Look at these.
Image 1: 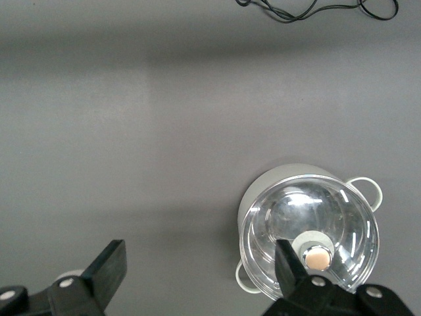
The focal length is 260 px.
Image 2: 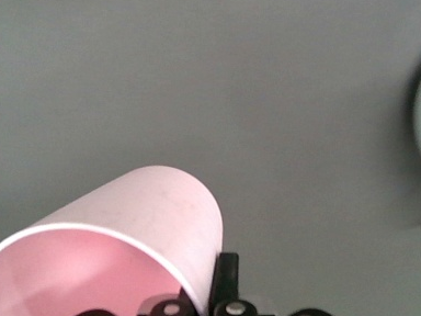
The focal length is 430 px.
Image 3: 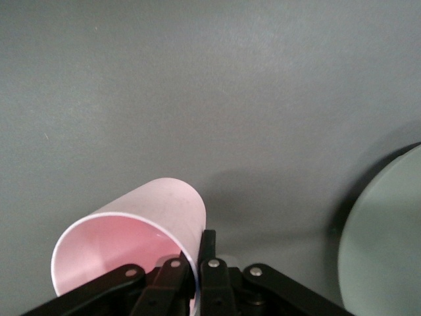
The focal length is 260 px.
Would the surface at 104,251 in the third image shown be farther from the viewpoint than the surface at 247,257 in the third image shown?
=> No.
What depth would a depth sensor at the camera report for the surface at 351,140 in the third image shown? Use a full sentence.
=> The surface at 351,140 in the third image shown is at a depth of 0.247 metres.
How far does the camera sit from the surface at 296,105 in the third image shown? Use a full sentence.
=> The z-distance from the camera to the surface at 296,105 in the third image shown is 0.245 metres.
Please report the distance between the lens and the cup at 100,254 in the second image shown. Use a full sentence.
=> The depth of the cup at 100,254 in the second image shown is 0.185 metres.
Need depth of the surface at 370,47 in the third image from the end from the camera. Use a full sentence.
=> The surface at 370,47 in the third image from the end is at a depth of 0.525 metres.
